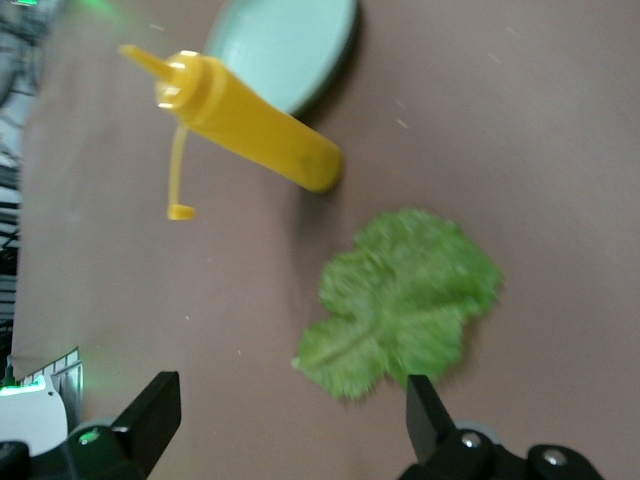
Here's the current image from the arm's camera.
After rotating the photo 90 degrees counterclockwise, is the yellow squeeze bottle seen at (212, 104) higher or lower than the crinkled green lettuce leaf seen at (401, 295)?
Lower.
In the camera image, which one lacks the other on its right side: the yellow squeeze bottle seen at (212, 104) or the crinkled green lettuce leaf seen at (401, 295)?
The crinkled green lettuce leaf.
